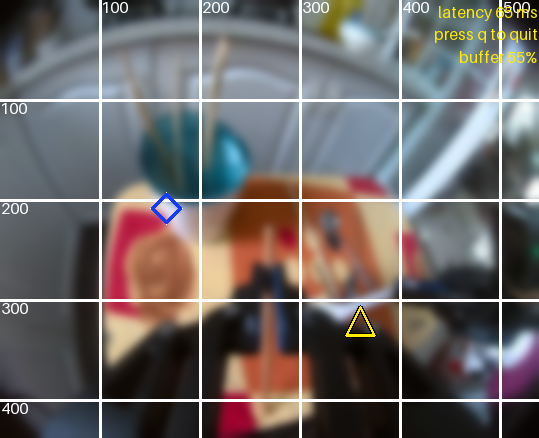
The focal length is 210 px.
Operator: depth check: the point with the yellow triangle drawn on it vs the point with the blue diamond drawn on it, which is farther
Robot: point with the yellow triangle drawn on it
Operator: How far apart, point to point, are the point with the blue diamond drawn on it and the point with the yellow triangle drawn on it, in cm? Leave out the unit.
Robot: 30.5
